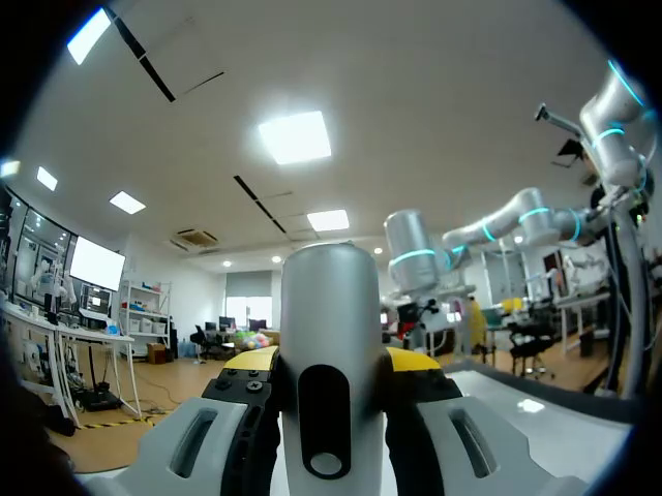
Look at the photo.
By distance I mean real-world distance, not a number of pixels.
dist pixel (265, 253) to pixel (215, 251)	47.9 in.
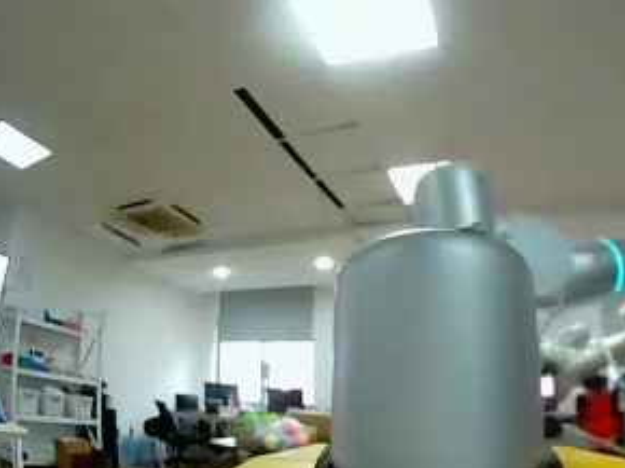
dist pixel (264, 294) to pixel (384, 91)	167.1 in.
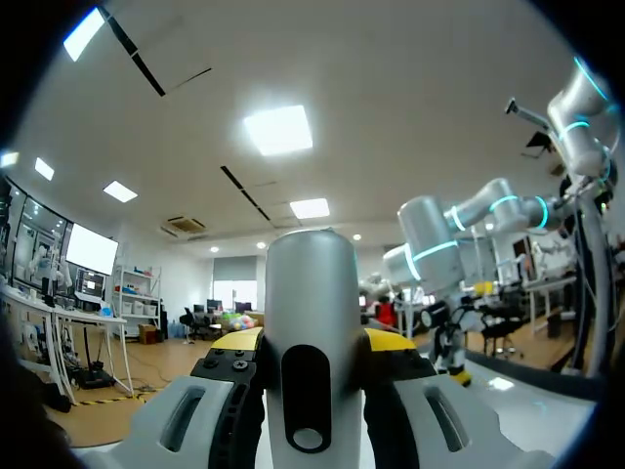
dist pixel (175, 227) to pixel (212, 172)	92.8 in.
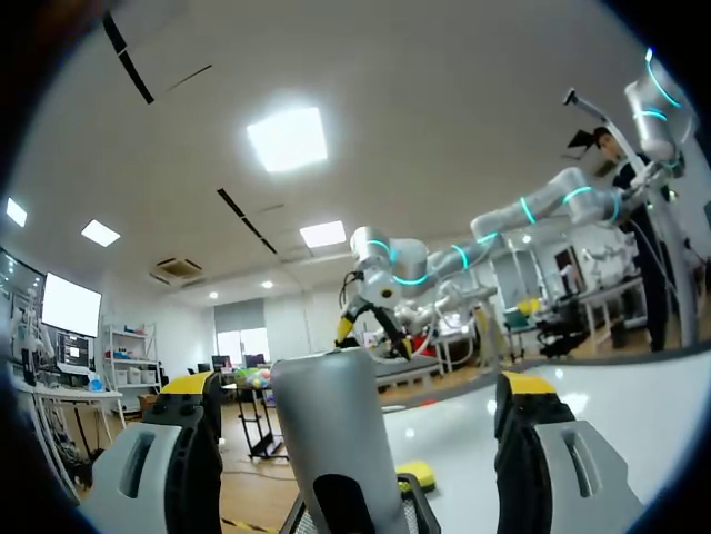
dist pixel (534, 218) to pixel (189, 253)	157.0 in.
